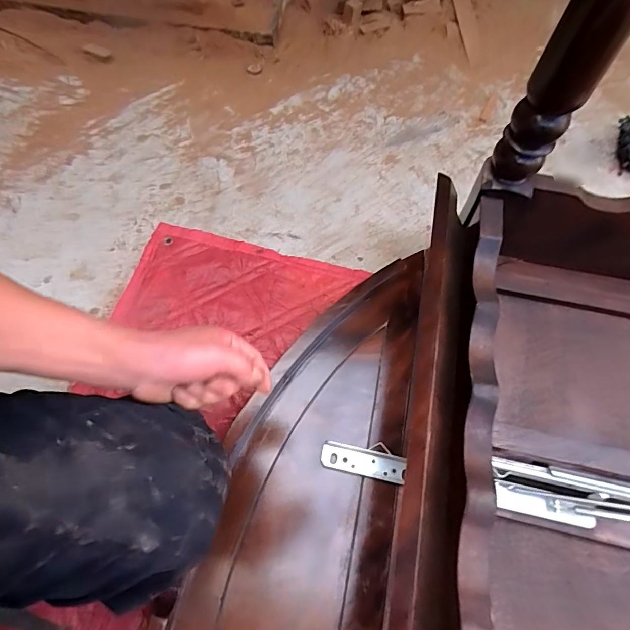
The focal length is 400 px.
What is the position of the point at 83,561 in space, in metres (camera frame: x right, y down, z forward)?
(-0.169, 0.179, 0.308)

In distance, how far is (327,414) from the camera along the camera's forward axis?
0.619 metres

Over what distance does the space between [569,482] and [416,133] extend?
75.6 cm

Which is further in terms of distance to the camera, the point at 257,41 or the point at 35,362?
the point at 257,41

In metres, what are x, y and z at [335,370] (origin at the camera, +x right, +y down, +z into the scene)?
(0.033, 0.086, 0.644)

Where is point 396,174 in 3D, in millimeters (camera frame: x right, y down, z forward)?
(177, -306, 852)

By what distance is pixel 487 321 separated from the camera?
1.620 feet

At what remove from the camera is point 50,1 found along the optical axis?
1047 millimetres

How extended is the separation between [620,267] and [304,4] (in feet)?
3.388

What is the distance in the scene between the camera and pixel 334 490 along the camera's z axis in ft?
1.858

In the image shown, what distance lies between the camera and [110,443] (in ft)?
1.065

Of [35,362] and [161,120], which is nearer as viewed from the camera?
[35,362]

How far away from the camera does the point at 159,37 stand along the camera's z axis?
3.308ft

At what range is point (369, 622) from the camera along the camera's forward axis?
0.509 meters

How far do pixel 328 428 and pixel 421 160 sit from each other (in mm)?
614

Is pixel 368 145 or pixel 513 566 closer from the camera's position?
pixel 513 566

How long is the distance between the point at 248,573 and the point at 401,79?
1.090 metres

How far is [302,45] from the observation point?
3.333 feet

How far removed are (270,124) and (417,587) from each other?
0.902 metres

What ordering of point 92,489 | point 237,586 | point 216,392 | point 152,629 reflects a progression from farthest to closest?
point 237,586
point 152,629
point 216,392
point 92,489

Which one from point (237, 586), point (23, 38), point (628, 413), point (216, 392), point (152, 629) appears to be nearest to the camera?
point (216, 392)

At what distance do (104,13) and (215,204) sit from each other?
699mm

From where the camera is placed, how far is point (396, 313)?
2.246ft
